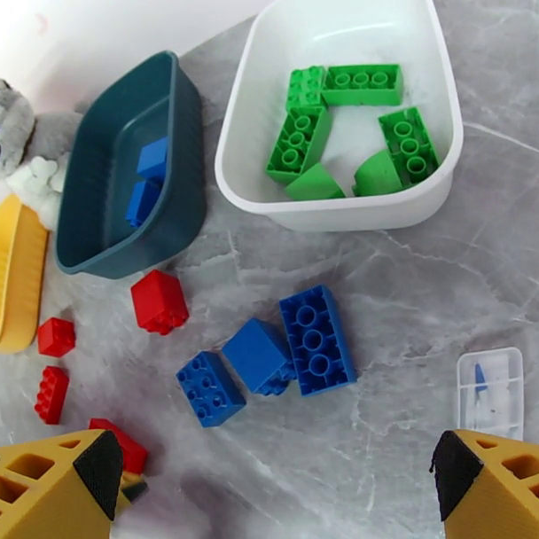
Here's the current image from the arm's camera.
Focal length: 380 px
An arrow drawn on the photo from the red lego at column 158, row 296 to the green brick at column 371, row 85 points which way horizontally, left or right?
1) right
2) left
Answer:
1) right
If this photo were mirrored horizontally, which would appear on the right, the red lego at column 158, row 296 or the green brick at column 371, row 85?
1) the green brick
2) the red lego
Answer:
2) the red lego
